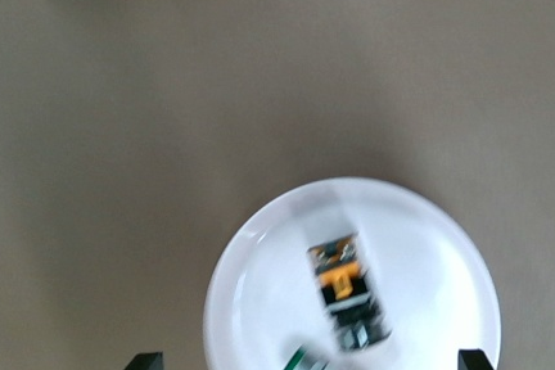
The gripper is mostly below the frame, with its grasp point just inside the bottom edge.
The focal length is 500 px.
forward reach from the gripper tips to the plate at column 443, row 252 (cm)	14
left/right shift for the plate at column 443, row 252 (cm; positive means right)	7
